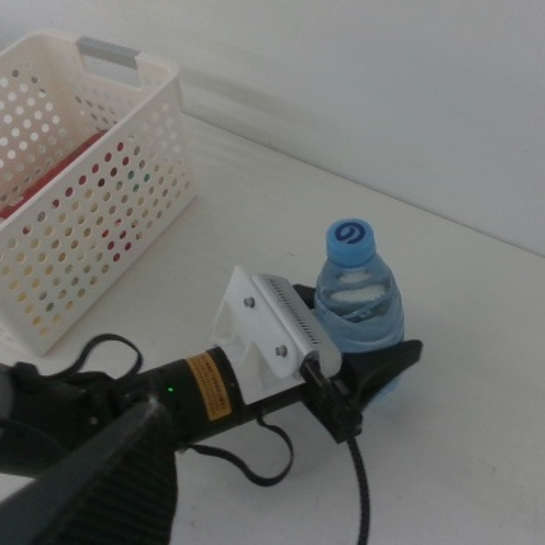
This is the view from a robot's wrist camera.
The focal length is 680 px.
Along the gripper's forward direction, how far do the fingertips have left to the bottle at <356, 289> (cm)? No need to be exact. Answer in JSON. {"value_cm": 32}
